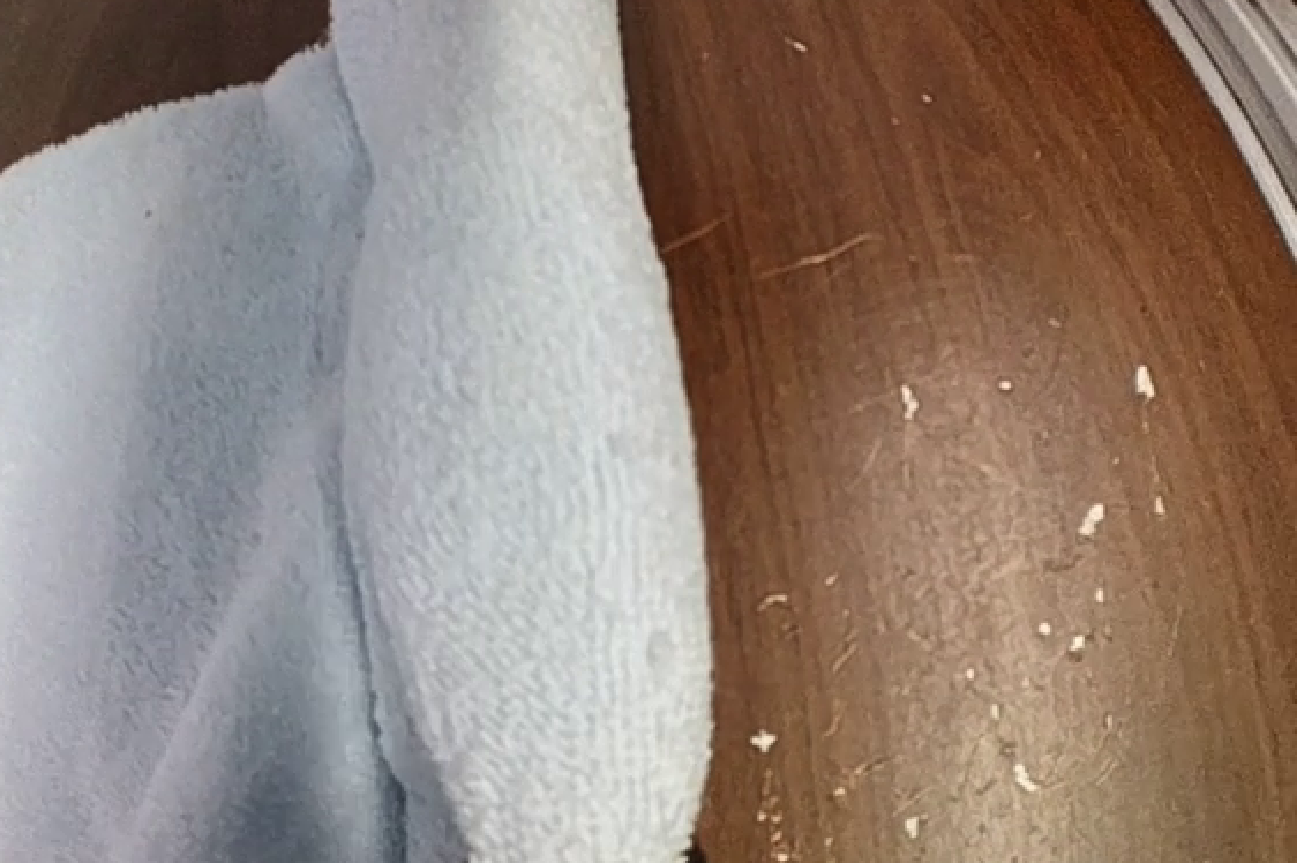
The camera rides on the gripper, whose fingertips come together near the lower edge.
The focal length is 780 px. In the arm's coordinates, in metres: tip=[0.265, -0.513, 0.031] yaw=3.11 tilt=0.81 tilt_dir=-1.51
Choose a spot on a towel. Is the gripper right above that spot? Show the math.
Towel: at (273, 575)
Going straight down, the gripper lands at: (587, 829)
Offset right in the image ≈ -0.046 m
Offset up in the image ≈ 0.034 m
Image right, in the arm's axes = (cos(yaw), sin(yaw)) = (cos(3.11), sin(3.11)) = (-1.000, 0.032)
Image up, in the arm's axes = (-sin(yaw), cos(yaw)) = (-0.032, -1.000)
Move = offset right · image right + offset up · image up = -0.046 · (-1.000, 0.032) + 0.034 · (-0.032, -1.000) = (0.045, -0.035) m
Goal = tip + move = (0.265, -0.513) + (0.045, -0.035) = (0.310, -0.548) m
Length of the move = √(0.045² + (-0.035)²) = 0.057 m
Lined up (within 0.02 m)? 0.057 ≥ 0.02, so no
